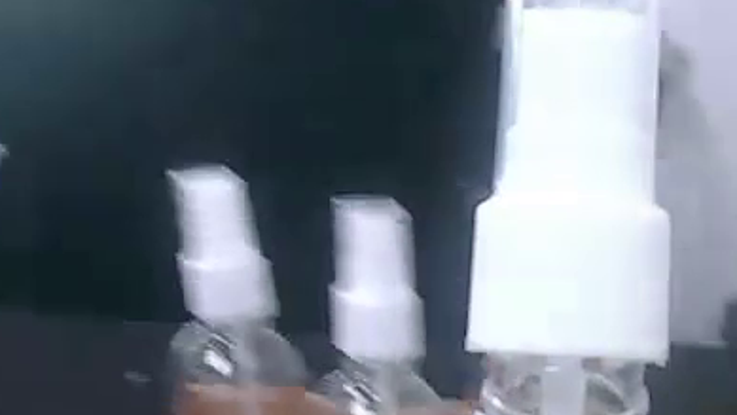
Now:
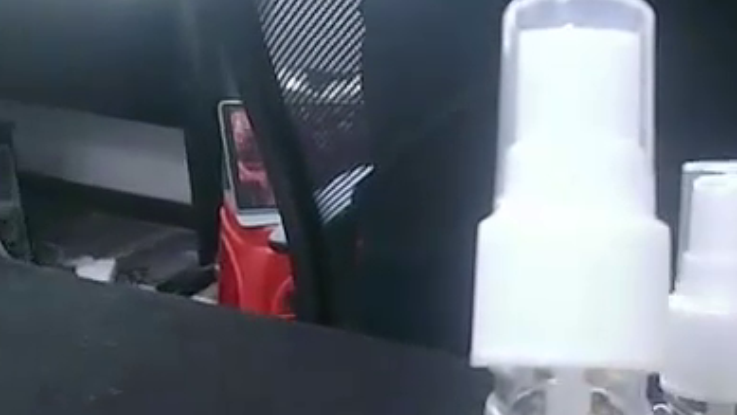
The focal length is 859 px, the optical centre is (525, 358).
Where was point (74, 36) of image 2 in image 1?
out of view
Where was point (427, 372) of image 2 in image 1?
[96, 378]
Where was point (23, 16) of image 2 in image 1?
out of view
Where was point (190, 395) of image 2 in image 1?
out of view
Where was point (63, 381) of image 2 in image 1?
out of view
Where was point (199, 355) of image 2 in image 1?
out of view
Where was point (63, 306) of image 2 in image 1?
out of view
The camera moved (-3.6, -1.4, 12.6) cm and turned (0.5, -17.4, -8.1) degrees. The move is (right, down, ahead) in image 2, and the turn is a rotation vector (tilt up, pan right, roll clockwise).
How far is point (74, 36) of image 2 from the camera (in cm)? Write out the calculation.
Same point in image 1: out of view, so can't triangulate
Depth by eye ≈ 160.0 cm
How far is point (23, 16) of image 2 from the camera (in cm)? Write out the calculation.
Same point in image 1: out of view, so can't triangulate
Depth by eye ≈ 157.6 cm
